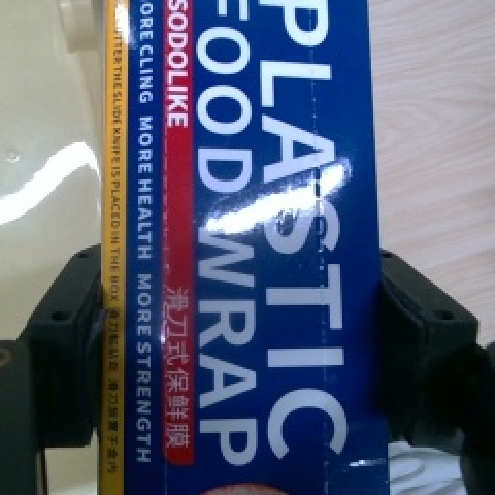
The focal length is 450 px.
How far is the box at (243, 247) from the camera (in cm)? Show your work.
Real span ≈ 5.4 cm
Opposite edges: (104, 247), (378, 247)
Apparent span = 378 − 104 = 274 px
Depth = focal length × real span / apparent span = 450 × 5.4 / 274 = 8.9 cm
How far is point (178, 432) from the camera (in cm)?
8.0
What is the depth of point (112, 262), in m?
0.085
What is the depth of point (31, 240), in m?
0.354
